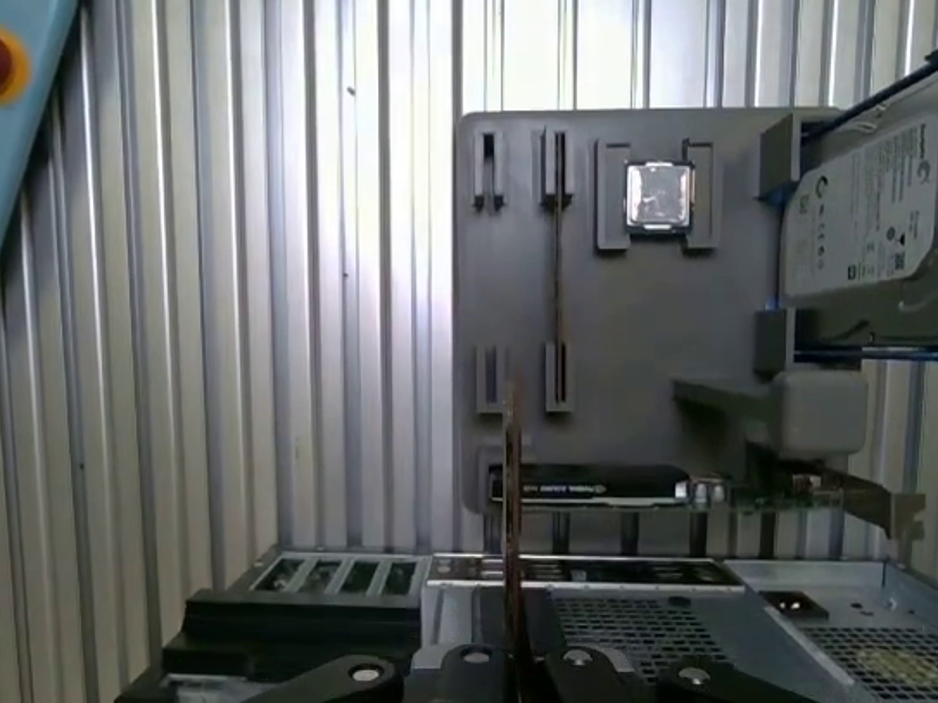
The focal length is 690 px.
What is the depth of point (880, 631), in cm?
32.2
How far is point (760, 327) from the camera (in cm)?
35.9
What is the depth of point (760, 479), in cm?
35.9
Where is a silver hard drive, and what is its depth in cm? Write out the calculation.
Pixel: (893, 240)
Endpoints: (897, 95), (897, 348)
Apparent size = 348 − 95 = 253 px
Physical size ≈ 9.8 cm
Depth = focal length × physical size / apparent size = 690 × 9.8 / 253 = 26.7 cm
